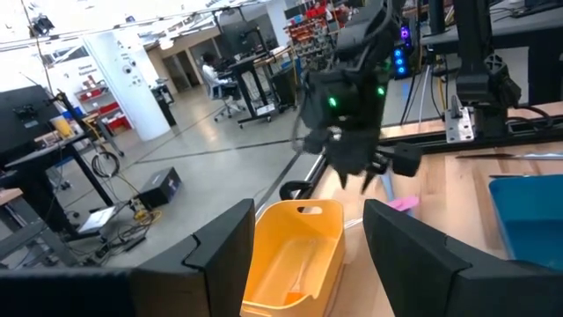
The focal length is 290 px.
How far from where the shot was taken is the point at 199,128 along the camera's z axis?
5462 millimetres

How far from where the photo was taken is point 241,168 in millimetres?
3180

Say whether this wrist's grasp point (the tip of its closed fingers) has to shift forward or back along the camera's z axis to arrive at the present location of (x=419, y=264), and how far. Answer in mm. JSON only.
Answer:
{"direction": "back", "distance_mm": 39}

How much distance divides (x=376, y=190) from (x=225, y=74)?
396.3 centimetres

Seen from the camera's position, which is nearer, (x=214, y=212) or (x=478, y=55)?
(x=478, y=55)

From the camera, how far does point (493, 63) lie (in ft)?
1.660

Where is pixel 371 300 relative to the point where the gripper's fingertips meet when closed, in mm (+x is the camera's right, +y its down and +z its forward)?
(104, 163, 259)

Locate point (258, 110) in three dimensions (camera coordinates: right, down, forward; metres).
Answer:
(-0.426, -0.832, 4.692)

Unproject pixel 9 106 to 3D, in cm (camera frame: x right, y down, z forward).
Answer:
(-230.3, -45.3, 236.4)

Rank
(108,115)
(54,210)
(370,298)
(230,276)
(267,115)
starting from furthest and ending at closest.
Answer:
(108,115), (267,115), (54,210), (370,298), (230,276)

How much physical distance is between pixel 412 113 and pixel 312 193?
2.625 metres

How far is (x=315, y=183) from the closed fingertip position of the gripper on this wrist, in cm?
57.0

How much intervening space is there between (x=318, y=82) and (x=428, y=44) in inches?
34.20

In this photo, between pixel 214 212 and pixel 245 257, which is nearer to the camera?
pixel 245 257

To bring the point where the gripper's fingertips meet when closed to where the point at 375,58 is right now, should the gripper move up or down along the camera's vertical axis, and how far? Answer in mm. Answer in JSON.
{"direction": "up", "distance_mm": 153}

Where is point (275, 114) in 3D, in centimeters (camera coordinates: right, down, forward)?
(-13.4, -74.6, 461.0)

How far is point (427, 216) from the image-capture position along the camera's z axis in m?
0.469

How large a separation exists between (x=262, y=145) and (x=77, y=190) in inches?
110.45

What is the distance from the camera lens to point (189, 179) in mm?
3438

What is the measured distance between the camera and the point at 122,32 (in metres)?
5.191

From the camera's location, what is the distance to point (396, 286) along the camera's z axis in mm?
82

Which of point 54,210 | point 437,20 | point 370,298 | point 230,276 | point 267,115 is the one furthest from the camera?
point 267,115

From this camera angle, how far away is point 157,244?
236.9 cm

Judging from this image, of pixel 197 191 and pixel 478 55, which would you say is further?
pixel 197 191

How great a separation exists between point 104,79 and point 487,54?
5945 mm

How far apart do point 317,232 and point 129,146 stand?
6.182m

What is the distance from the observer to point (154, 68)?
575.3 centimetres
